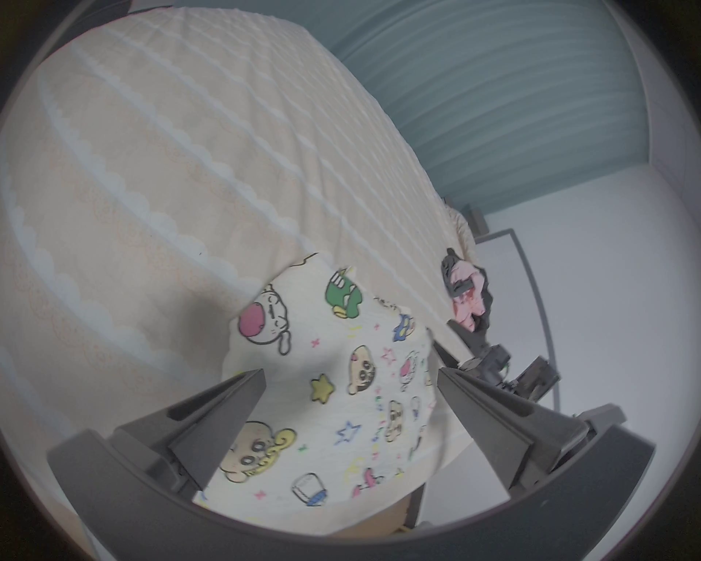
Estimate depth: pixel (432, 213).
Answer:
Roughly 785 mm.
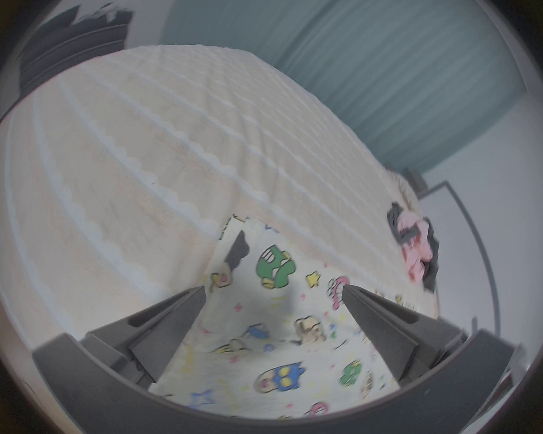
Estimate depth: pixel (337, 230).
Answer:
Roughly 262 mm.
